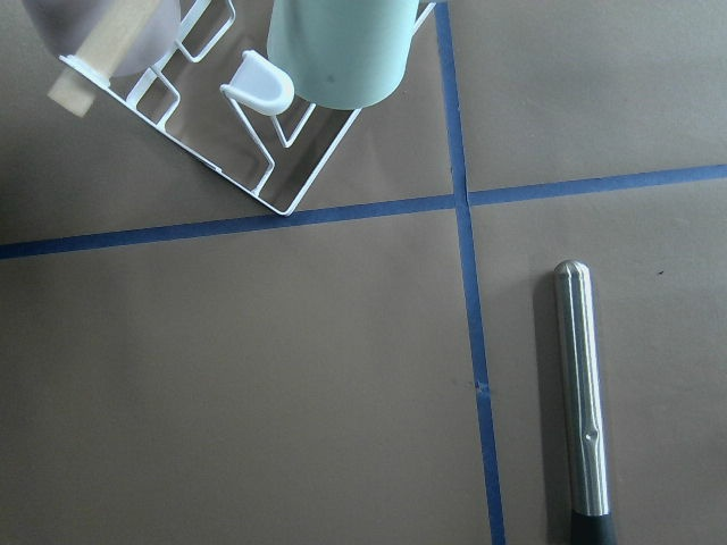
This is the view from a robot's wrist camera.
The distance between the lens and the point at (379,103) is 364 mm.
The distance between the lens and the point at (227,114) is 361 mm.
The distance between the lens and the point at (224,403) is 367 mm.
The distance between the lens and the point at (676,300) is 373 mm.
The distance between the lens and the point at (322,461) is 370 mm.
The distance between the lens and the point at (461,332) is 370 mm.
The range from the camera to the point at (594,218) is 370 mm.
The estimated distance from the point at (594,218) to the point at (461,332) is 123 mm.
